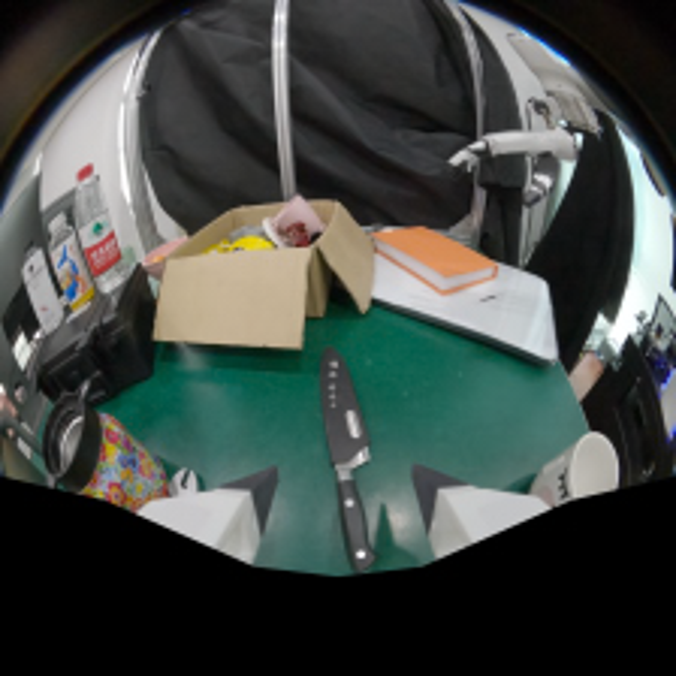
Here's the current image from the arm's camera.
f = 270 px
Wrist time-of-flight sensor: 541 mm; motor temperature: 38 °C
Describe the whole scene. A gripper's two jaws reach over a green tabletop towards a knife with a black blade or cover and a black handle. Behind it are an open cardboard box with items inside and an orange book on a flat silvery object. A floral-patterned container, a black case and some bottles are on the left, with a white cup on the right and a black curtain or cover at the back.
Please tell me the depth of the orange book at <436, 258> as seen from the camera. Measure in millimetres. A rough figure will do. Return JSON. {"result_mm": 433}
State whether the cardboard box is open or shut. The cardboard box is open.
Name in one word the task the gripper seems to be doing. Grasping
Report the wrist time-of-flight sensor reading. 541 mm
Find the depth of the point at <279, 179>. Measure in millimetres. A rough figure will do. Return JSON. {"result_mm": 595}
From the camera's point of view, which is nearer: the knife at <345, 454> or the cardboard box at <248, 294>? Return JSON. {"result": "knife"}
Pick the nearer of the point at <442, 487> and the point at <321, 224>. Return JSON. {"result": "point at <442, 487>"}
